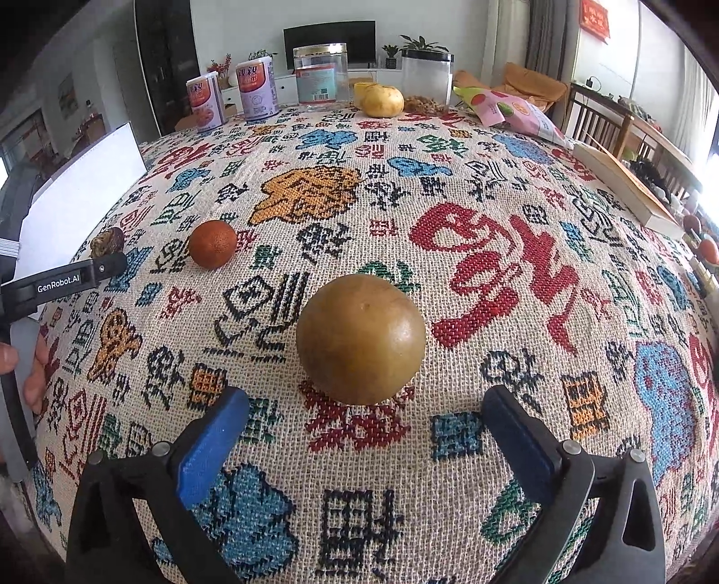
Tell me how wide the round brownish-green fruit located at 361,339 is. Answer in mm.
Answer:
44
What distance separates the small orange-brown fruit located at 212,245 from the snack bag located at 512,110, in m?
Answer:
0.452
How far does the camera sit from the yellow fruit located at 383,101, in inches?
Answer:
12.2
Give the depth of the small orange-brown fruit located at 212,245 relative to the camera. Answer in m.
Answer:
0.142
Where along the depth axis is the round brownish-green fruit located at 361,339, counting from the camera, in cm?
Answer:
8.3
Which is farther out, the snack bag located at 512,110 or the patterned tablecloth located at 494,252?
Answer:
snack bag
